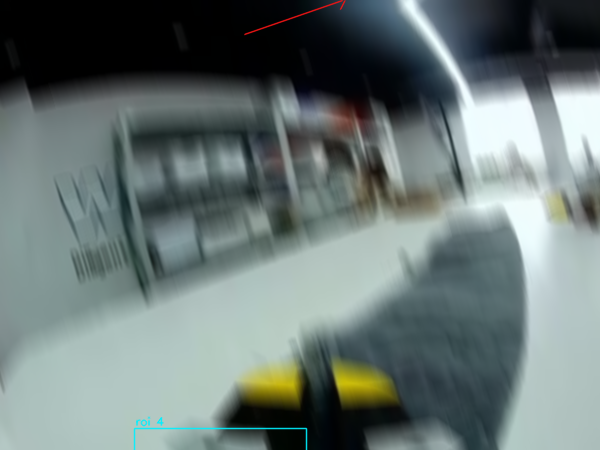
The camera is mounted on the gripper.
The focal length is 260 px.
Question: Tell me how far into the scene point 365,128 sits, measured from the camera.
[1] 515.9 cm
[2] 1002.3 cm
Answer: [1] 515.9 cm

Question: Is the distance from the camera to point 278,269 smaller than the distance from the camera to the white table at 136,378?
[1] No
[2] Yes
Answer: [1] No

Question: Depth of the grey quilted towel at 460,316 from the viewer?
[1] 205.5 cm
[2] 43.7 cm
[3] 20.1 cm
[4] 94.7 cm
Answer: [3] 20.1 cm

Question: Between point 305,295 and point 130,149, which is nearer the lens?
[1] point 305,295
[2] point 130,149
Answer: [1] point 305,295

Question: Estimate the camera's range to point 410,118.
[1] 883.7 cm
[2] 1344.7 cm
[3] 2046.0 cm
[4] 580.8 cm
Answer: [4] 580.8 cm

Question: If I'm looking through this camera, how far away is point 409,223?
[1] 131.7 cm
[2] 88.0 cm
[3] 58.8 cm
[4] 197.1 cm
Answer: [2] 88.0 cm

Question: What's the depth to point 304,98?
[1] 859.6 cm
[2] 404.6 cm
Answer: [2] 404.6 cm

